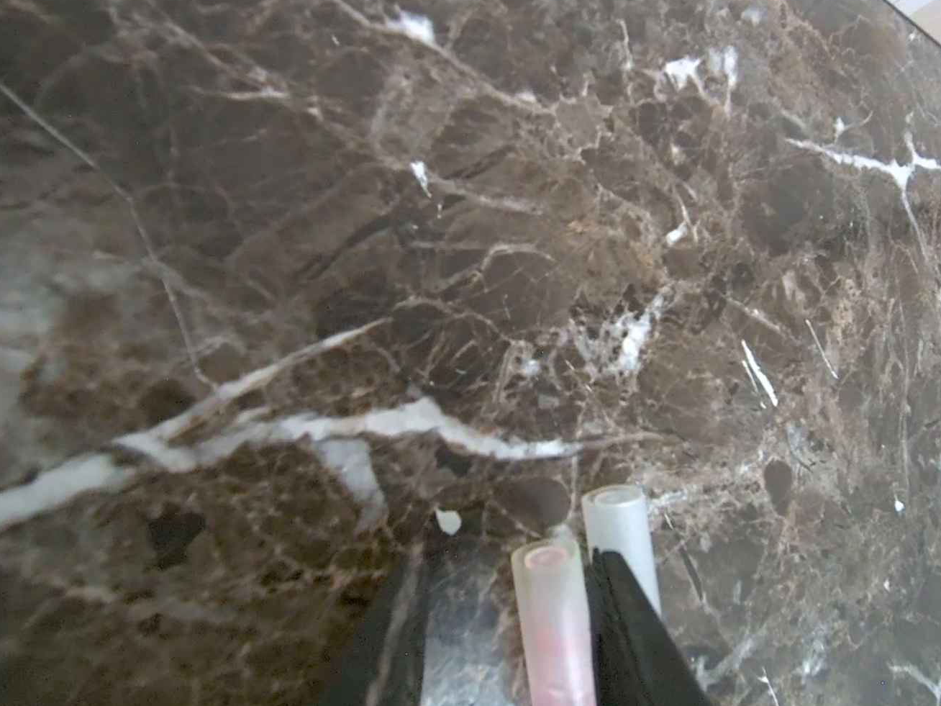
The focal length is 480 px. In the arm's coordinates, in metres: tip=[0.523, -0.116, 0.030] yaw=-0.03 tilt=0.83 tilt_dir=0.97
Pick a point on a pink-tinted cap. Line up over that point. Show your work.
Pink-tinted cap: at (552, 630)
Spot straight below the gripper: (477, 561)
Gap right in the image ~ 0.014 m
Gap up in the image ~ -0.014 m
Image right, in the arm's axes = (cos(yaw), sin(yaw)) = (cos(-0.03), sin(-0.03)) = (1.000, -0.030)
Image up, in the arm's axes = (-sin(yaw), cos(yaw)) = (0.030, 1.000)
Move = gap right * image right + gap up * image up = 0.014 * (1.000, -0.030) + (-0.014) * (0.030, 1.000) = (0.014, -0.014) m
Goal = tip + move = (0.523, -0.116) + (0.014, -0.014) = (0.537, -0.130) m
Length of the move = sqrt(0.014**2 + (-0.014)**2) = 0.01980 m
Lined up already (within 0.02 m)? 0.01980 < 0.02, so yes
